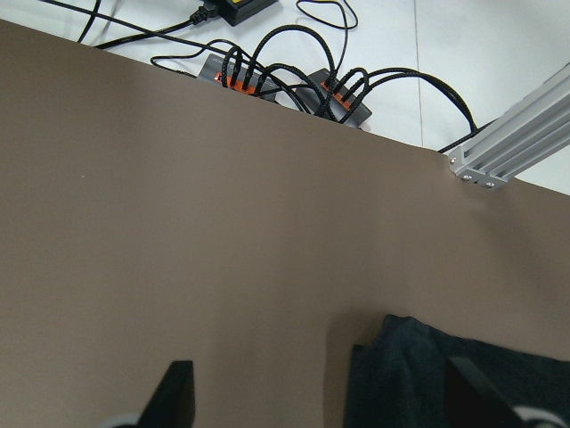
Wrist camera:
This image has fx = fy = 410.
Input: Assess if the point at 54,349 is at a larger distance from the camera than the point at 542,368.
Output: No
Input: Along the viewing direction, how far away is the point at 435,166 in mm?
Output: 480 mm from the camera.
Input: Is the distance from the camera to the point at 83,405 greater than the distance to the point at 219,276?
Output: No
